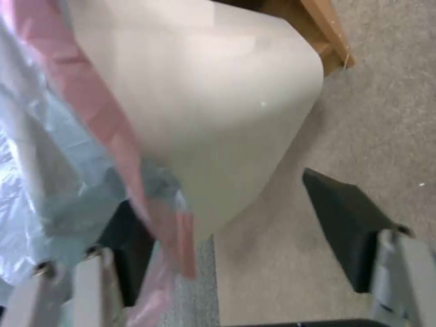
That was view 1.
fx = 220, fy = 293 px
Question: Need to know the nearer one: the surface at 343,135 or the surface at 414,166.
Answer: The surface at 414,166.

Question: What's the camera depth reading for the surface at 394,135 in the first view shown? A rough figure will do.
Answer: 33cm.

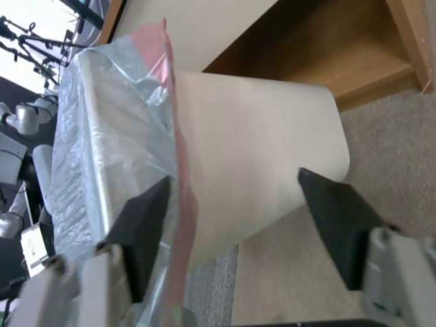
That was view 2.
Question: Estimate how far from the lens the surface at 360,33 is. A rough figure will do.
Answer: 42cm.

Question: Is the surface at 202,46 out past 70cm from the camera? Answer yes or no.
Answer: No.

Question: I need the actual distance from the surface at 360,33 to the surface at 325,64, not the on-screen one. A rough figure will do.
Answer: 7cm.

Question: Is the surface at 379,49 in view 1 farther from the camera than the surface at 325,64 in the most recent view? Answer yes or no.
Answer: No.

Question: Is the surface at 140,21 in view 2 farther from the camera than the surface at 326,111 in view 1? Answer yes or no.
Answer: No.

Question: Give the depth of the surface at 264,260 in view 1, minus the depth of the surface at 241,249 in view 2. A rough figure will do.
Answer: -14cm.

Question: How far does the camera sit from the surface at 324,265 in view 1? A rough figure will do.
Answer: 38cm.

